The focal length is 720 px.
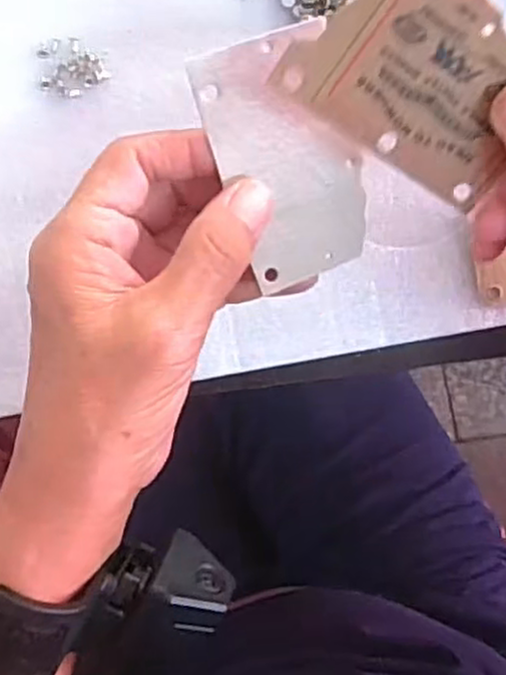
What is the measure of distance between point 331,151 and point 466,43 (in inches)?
2.41

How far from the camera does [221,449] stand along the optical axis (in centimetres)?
50.8

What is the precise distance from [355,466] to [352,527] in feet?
0.123

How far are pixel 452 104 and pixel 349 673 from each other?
0.259 metres

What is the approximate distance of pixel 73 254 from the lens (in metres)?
0.222

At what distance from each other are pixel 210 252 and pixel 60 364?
0.194 feet

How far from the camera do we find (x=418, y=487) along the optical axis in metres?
0.462

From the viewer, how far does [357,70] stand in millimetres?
213

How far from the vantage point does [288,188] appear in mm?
252

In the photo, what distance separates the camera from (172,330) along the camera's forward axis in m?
0.217

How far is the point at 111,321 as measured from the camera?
0.723 feet

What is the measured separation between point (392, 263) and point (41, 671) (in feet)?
0.681

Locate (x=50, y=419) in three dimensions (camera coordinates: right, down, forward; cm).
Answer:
(-6.4, 2.5, 22.6)

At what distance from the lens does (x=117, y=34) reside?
12.97 inches

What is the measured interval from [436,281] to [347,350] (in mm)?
49

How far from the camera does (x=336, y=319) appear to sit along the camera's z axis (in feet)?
1.027

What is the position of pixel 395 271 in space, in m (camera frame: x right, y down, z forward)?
(0.062, -0.030, 0.316)

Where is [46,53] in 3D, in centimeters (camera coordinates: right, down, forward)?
(-9.7, -13.4, 32.4)
